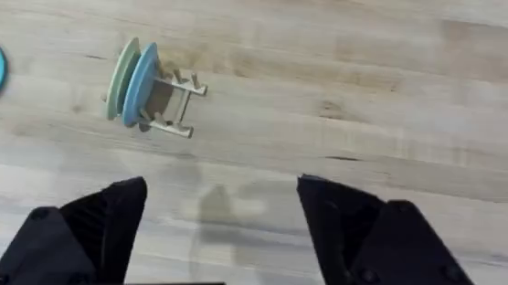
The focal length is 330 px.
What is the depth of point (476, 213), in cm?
49.1
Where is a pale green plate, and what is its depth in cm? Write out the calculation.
Position in the image: (129, 58)
Opposite edges: (109, 119), (135, 37)
Apparent size = √((135 − 109)² + (119 − 37)²) = 86 px
Actual size ≈ 10.6 cm
Distance from the camera = focal length × actual size ÷ apparent size = 330 × 10.6 ÷ 86 = 40.7 cm
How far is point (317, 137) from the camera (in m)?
0.501
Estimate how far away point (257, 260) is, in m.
0.482
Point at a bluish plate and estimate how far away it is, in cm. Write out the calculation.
Position in the image: (139, 90)
Opposite edges: (127, 125), (155, 43)
Apparent size = √((155 − 127)² + (125 − 43)²) = 87 px
Actual size ≈ 11.0 cm
Distance from the camera = focal length × actual size ÷ apparent size = 330 × 11.0 ÷ 87 = 41.7 cm
